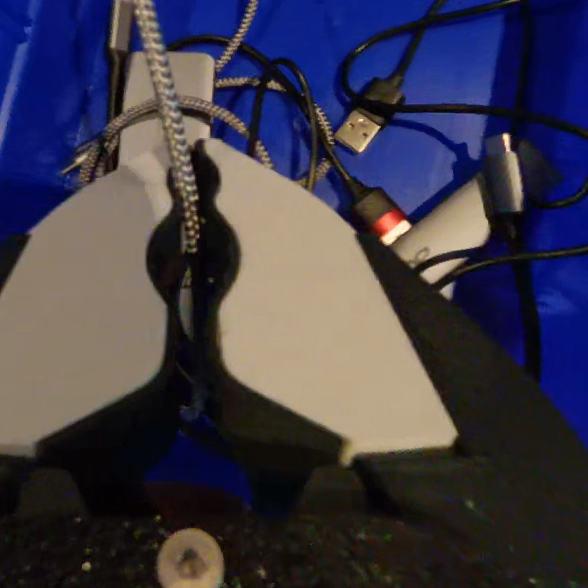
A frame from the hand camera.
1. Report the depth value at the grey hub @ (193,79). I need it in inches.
7.2 in
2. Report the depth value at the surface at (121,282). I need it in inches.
3.3 in
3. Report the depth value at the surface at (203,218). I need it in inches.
4.5 in
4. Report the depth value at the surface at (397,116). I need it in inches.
8.4 in
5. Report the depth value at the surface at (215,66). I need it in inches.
7.8 in
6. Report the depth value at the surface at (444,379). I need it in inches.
3.2 in
